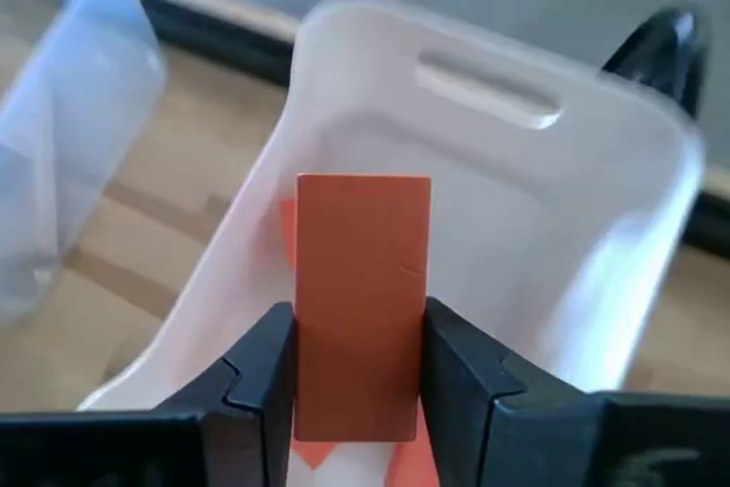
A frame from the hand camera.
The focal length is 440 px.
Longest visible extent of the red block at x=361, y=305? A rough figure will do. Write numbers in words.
Five centimetres

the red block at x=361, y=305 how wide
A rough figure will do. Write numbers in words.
Three centimetres

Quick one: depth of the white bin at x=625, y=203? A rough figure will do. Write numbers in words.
Sixteen centimetres

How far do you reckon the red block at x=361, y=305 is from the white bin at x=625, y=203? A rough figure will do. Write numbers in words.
Twelve centimetres

